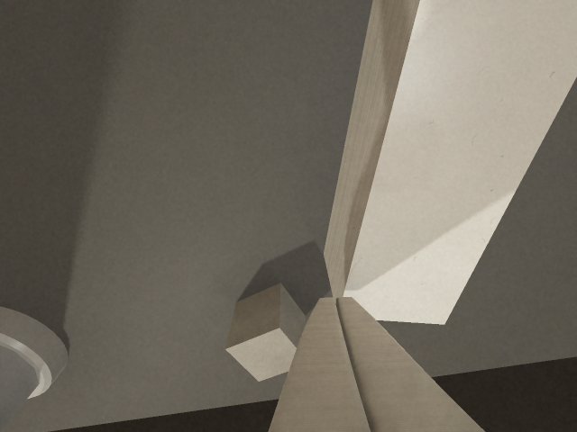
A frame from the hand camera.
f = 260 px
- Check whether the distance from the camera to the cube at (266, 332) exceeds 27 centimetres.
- no
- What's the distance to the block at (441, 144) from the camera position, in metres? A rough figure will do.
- about 0.09 metres
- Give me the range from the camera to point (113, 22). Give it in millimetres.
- about 113 millimetres
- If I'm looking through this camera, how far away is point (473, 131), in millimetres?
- about 85 millimetres
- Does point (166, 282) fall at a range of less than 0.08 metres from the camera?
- no
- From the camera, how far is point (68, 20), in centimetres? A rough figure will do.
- about 11 centimetres
